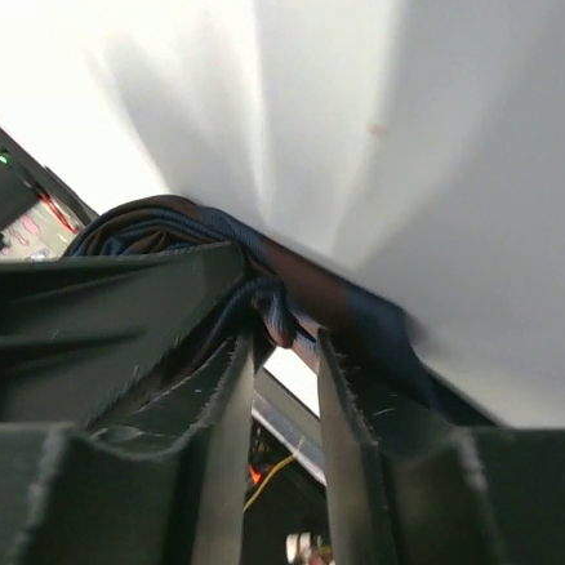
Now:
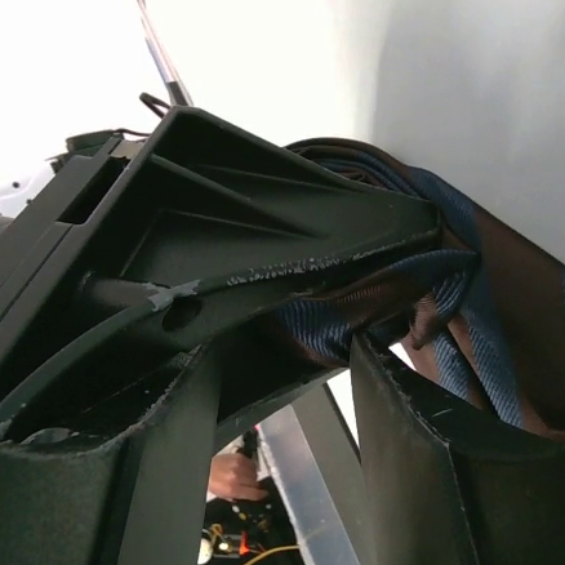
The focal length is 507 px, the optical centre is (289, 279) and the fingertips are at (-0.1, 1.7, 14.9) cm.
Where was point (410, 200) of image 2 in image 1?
[210, 251]
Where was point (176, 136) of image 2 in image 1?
out of view
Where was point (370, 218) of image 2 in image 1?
[178, 290]
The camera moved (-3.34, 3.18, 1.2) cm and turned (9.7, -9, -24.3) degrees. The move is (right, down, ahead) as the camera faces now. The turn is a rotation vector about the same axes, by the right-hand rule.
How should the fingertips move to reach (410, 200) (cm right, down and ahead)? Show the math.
Match in image 1: (210, 251)
Lens distortion: small
Without the rotation = (210, 251) rotated by (-9.7, 9, 24.3) degrees = (288, 321)
Shift in x = 288 - 410 = -122 px
Pixels from centre = 288 - 289 = -1 px
Depth = (focal length * move right - pixels from centre * move ahead) / shift = (507 * (-3.34) - (-1) * 1.2) / (-122) = (-1693.38 - (-1.2)) / (-122) = -1692.18 / (-122) = 13.9 cm
Right of the camera = (x - centre x) * depth / focal length = (410 - 289) * 13.9 / 507 = 3.3 cm
Down from the camera = (y - centre y) * depth / focal length = (200 - 279) * 13.9 / 507 = -2.2 cm
Offset = (right, down, depth) - fingertips = (3.3, -2.2, 13.9) - (-0.1, 1.7, 14.9) = (3.4, -3.9, -1.0) cm
Would closing now pinch that exact spot? no
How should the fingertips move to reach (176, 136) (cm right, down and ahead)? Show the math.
Match in image 1: out of view, so can't triangulate
Depth by eye: about 13.1 cm
Right of the camera = (x - centre x) * depth / focal length = (176 - 289) * 13.1 / 507 = -2.9 cm
Down from the camera = (y - centre y) * depth / focal length = (136 - 279) * 13.1 / 507 = -3.7 cm
Offset = (right, down, depth) - fingertips = (-2.9, -3.7, 13.1) - (-0.1, 1.7, 14.9) = (-2.8, -5.4, -1.8) cm
Would closing now pinch that exact spot? no
